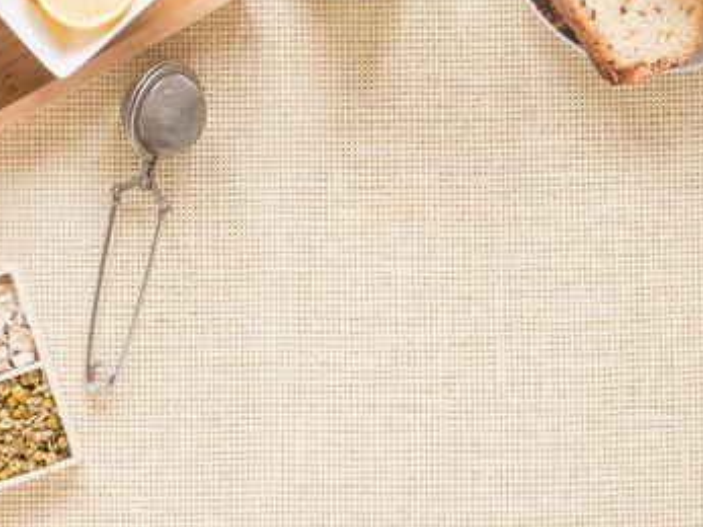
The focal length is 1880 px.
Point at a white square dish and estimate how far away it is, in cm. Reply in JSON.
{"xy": [17, 5], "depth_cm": 85.9}
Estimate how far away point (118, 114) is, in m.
0.94
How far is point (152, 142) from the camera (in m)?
0.91
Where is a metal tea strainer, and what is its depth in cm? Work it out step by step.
Location: (152, 136)
Opposite edges: (92, 392), (177, 63)
Apparent span = √((177 − 92)² + (392 − 63)²) = 340 px
True span ≈ 16.3 cm
Distance from the camera = focal length × true span / apparent span = 1880 × 16.3 / 340 = 90.1 cm
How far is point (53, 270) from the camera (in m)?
0.94
